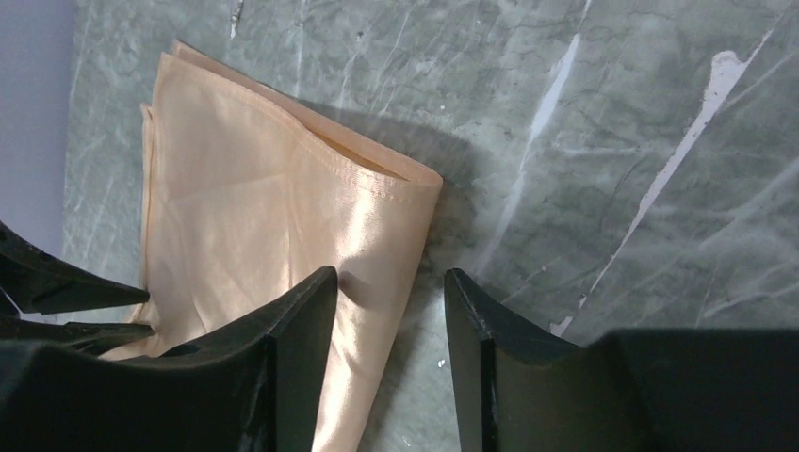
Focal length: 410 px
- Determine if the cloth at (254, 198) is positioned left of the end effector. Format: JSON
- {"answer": true}
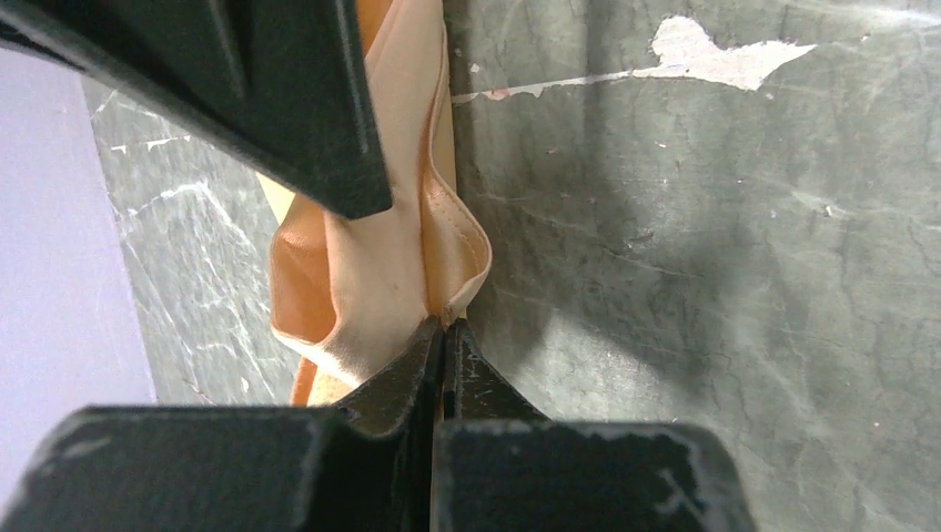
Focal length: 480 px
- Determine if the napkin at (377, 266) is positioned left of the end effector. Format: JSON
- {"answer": true}
